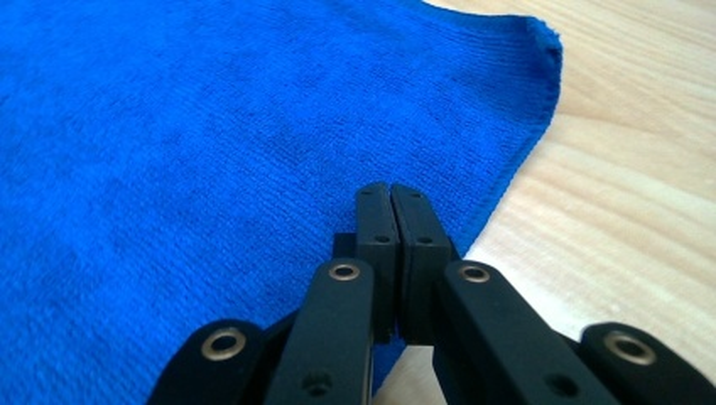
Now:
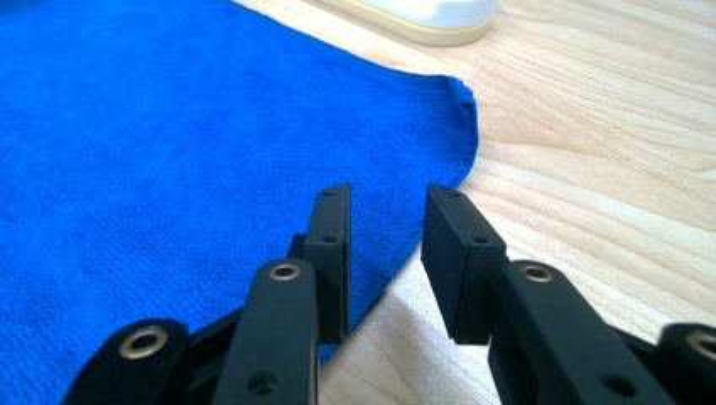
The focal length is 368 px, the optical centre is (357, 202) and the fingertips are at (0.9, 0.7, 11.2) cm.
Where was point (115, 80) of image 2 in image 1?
[118, 11]
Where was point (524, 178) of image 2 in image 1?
[561, 154]
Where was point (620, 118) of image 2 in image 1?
[669, 86]
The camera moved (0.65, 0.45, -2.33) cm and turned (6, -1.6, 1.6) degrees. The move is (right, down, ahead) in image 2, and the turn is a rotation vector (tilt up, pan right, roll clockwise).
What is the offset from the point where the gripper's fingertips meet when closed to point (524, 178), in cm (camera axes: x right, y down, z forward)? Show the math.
In image 1: (561, 154)
Lens distortion: small
With the camera's turn undone = (561, 154) rotated by (-6, 1.6, -1.6) degrees = (572, 187)
Parallax in x = 572 - 524 = 48 px
Pixels from centre = 572 - 357 = 215 px
Depth = (focal length * move right - pixels from centre * move ahead) / parallax = (368 * 0.65 - 215 * (-2.33)) / 48 = (239.2 - (-500.95)) / 48 = 740.15 / 48 = 15.4 cm
Right of the camera = (x - centre x) * depth / focal length = (524 - 357) * 15.4 / 368 = 7.0 cm
Down from the camera = (y - centre y) * depth / focal length = (178 - 202) * 15.4 / 368 = -1.0 cm
From the fingertips = (right, down, depth) - fingertips = (7.0, -1.0, 15.4) - (0.9, 0.7, 11.2) = (6.1, -1.7, 4.2) cm
If I closed now, would that point be between the fingertips? no
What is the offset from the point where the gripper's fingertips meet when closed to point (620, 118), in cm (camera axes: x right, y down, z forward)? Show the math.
In image 1: (669, 86)
Lens distortion: small
With the camera's turn undone = (669, 86) rotated by (-6, 1.6, -1.6) degrees = (675, 116)
Parallax in x = 675 - 620 = 55 px
Pixels from centre = 675 - 357 = 318 px
Depth = (focal length * move right - pixels from centre * move ahead) / parallax = (368 * 0.65 - 318 * (-2.33)) / 55 = (239.2 - (-740.94)) / 55 = 980.14 / 55 = 17.8 cm
Right of the camera ~ 12.9 cm
Down from the camera ~ -4.1 cm
From the fingertips = (right, down, depth) - fingertips = (12.9, -4.1, 17.8) - (0.9, 0.7, 11.2) = (12.0, -4.8, 6.6) cm
If I closed now, would that point be between the fingertips? no
